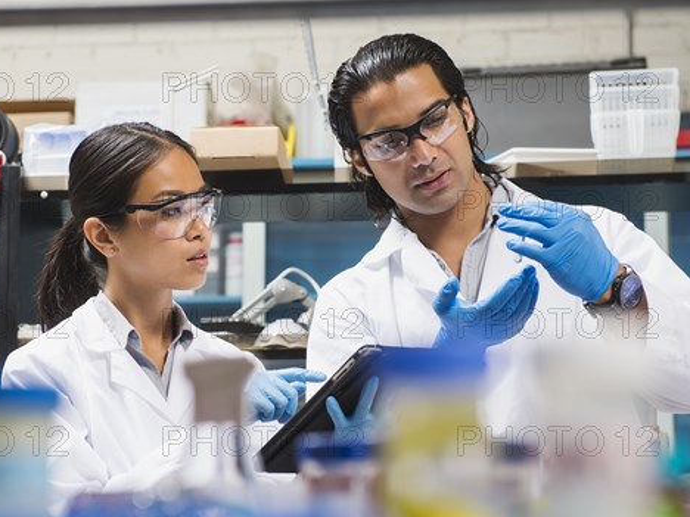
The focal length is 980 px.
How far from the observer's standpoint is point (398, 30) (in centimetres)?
432

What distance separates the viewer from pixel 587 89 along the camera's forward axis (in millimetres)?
3274

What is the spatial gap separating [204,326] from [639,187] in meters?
1.22

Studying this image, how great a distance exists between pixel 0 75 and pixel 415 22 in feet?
6.20

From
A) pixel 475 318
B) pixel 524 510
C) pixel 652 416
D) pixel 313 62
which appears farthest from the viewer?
pixel 313 62

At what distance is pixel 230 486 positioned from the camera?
513 mm

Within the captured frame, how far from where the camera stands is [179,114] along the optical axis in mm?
2918

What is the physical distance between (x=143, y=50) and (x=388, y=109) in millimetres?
3011

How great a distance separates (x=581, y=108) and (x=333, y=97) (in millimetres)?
1800

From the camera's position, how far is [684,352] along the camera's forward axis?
1.38 metres

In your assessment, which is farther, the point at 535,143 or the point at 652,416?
the point at 535,143

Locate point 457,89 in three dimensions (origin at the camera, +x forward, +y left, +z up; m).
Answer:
(1.71, -0.19, 0.29)

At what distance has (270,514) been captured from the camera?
459 millimetres

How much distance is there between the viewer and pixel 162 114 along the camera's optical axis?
9.61 ft

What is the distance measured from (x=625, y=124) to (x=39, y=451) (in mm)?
2295

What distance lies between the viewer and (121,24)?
14.4 ft

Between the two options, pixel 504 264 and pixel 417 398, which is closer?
pixel 417 398

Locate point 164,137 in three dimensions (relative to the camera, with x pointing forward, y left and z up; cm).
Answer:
(176, 33, 22)

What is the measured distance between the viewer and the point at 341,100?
67.4 inches

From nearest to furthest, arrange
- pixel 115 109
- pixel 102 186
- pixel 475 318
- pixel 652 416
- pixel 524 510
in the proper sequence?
1. pixel 524 510
2. pixel 475 318
3. pixel 102 186
4. pixel 652 416
5. pixel 115 109

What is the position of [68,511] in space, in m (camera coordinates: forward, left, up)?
(0.49, 0.14, -0.13)

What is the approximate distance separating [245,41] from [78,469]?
3307mm

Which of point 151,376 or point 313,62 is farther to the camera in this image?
point 313,62
